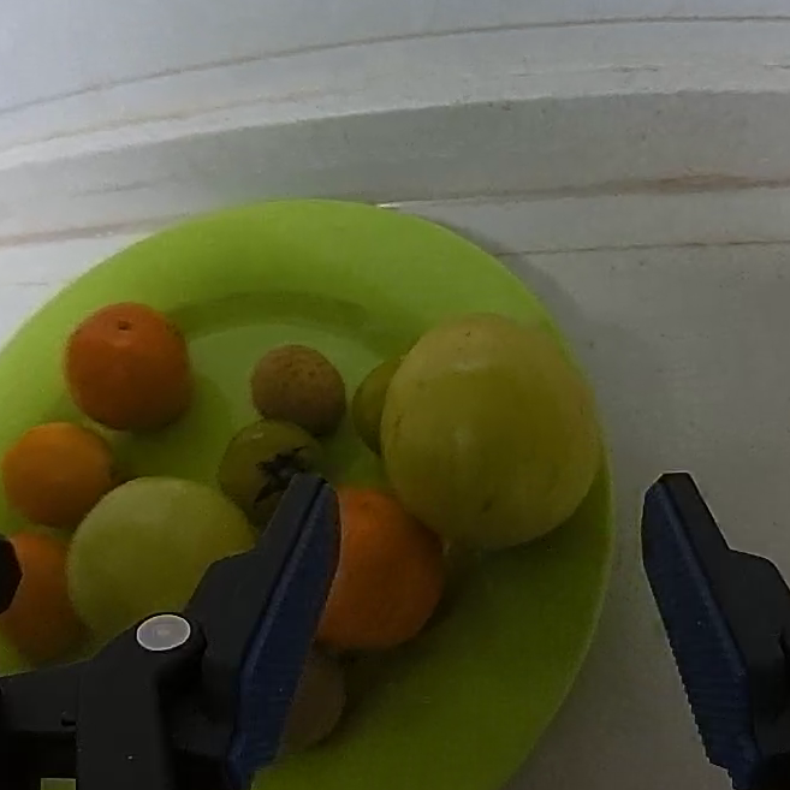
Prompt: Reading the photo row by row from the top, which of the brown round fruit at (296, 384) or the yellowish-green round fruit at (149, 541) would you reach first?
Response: the brown round fruit

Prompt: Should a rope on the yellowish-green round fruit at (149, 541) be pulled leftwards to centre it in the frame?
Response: no

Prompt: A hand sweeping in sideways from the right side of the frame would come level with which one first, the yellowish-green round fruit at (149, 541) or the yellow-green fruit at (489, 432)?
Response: the yellow-green fruit

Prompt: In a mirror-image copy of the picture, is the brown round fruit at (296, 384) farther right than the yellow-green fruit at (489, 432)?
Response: yes

